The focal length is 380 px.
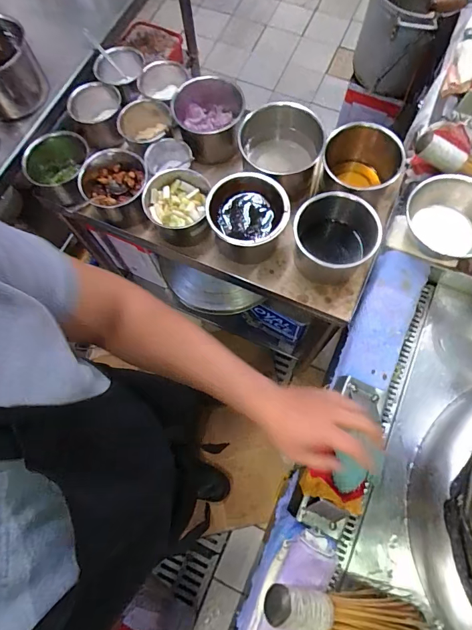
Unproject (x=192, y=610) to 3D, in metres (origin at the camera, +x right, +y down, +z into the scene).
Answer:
(-0.142, 0.974, 1.247)

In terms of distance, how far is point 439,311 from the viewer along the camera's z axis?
0.778 metres

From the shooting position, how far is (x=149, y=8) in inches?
86.28

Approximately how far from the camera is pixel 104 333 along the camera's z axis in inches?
16.47

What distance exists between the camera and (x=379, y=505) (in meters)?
0.687

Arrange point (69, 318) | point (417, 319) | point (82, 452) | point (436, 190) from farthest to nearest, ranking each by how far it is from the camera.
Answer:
point (417, 319) > point (436, 190) > point (69, 318) > point (82, 452)

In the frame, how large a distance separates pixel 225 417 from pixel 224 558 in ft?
1.521

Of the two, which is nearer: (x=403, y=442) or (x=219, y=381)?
(x=219, y=381)

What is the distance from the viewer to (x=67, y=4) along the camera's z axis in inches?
40.96

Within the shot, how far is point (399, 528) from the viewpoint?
0.664m

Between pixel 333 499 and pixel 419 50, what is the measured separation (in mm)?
1324

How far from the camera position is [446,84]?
83.9cm

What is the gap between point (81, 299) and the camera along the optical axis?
387mm

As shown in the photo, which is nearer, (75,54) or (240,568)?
(75,54)

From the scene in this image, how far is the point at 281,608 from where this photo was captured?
49.0 cm

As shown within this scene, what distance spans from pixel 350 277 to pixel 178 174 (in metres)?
0.415

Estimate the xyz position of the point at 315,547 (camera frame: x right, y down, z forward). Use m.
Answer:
(0.119, 0.346, 0.564)

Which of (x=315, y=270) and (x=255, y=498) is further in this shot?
(x=255, y=498)

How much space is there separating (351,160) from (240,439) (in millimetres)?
1005

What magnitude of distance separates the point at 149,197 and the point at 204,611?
51.68 inches

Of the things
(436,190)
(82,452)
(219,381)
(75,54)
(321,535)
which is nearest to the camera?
(82,452)

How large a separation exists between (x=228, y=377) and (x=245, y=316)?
0.706m

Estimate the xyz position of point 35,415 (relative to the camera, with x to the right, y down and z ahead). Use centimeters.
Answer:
(-13.5, 6.8, 25.5)
